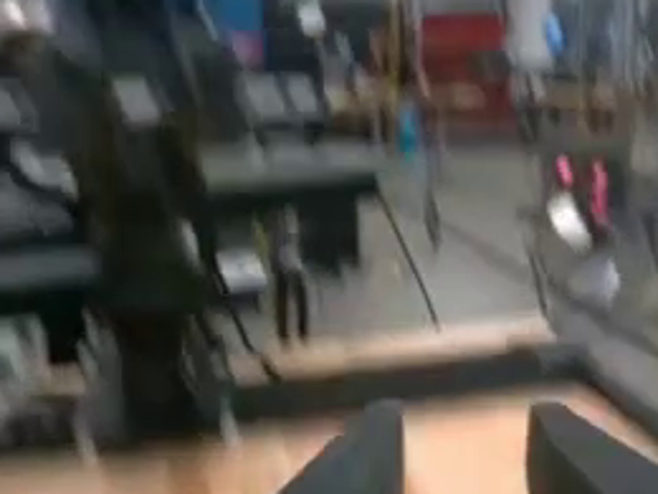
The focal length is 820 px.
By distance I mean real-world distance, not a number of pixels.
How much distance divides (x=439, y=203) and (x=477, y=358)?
400.3cm

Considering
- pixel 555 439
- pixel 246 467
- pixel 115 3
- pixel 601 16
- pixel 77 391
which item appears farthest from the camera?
pixel 601 16

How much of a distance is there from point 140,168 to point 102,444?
31.9 centimetres

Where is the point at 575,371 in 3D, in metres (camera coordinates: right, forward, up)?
(0.220, 0.712, -0.110)

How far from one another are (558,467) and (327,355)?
0.693 meters

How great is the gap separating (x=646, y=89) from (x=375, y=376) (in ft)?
14.406

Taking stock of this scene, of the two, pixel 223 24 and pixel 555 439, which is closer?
pixel 555 439

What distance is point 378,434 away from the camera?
9.3cm

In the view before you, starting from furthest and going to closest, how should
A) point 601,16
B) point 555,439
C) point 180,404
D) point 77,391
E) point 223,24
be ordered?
point 601,16
point 223,24
point 77,391
point 180,404
point 555,439

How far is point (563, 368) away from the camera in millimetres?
714

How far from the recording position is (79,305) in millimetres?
969

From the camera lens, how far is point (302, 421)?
0.675m

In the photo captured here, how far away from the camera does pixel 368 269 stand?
4.139 m

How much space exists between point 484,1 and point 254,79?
4.377 m

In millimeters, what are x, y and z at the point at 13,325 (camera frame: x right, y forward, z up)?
(-354, 949, -90)

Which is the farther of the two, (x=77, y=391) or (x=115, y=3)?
(x=77, y=391)

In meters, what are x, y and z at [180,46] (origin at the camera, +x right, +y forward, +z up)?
(-0.065, 0.373, 0.088)

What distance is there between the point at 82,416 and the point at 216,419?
10.6cm

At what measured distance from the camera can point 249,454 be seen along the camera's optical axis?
62.1 centimetres

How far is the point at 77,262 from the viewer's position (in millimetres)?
1001

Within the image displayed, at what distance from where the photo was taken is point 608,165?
3.990 metres

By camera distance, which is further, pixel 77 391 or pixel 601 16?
pixel 601 16

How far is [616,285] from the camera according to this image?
335.9cm
